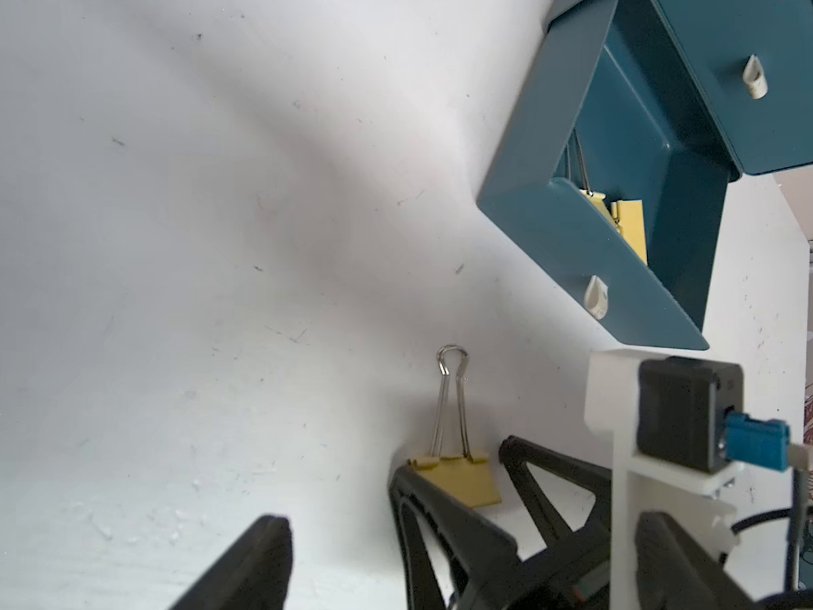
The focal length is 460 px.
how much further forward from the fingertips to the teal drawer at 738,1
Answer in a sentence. Along the gripper's pointing direction, the teal drawer at 738,1 lies ahead of the fingertips by 9.7 in.
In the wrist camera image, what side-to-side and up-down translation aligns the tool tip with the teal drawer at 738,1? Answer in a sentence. The alignment correction needed for the teal drawer at 738,1 in the gripper frame is 6.4 in right and 3.9 in up.
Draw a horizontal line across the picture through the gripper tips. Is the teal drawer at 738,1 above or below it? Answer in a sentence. In the picture, the teal drawer at 738,1 is above the gripper tips.
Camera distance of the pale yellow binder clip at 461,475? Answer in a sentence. The camera is separated from the pale yellow binder clip at 461,475 by 9.6 in.
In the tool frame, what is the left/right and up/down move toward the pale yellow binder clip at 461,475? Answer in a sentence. In the gripper's frame, pointing the fingers straight at the pale yellow binder clip at 461,475 calls for a shift of 0.1 in left and 4.4 in down.
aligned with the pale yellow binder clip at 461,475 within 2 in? Nope
